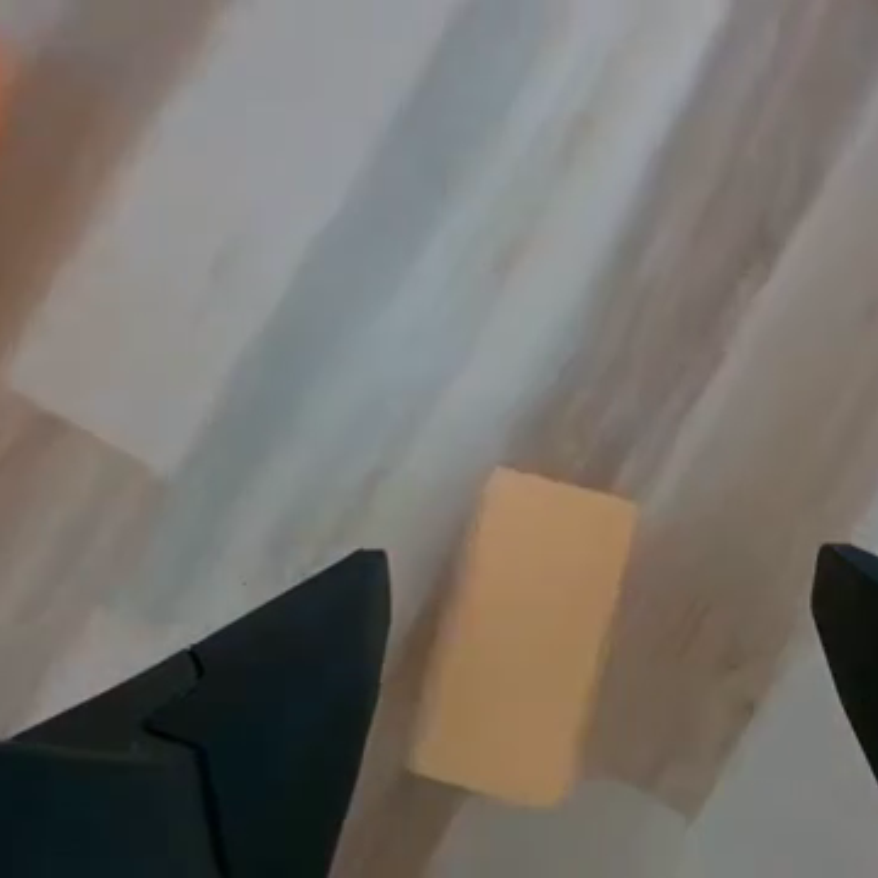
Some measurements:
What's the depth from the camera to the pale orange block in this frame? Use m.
0.155
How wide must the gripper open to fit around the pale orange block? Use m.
0.032
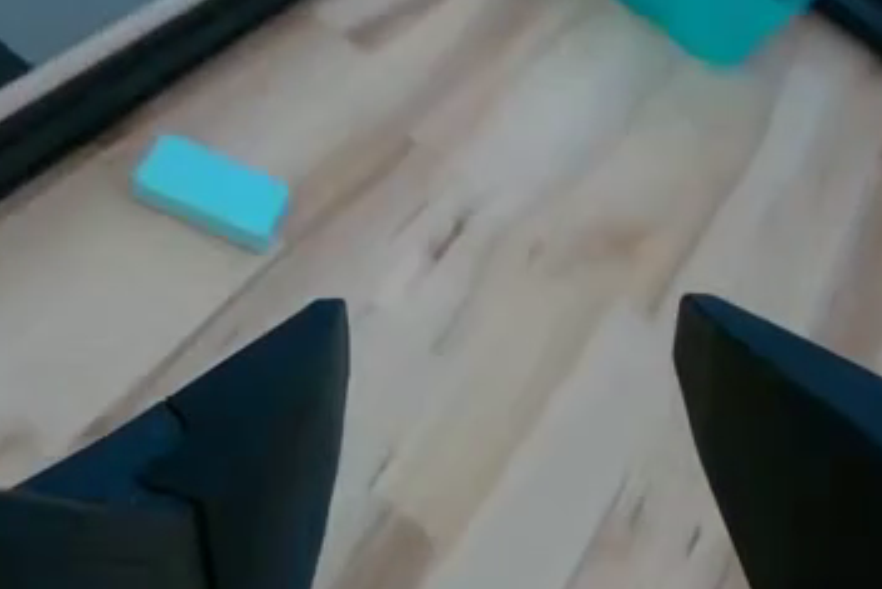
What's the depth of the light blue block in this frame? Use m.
0.345
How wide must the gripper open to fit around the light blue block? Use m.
0.033
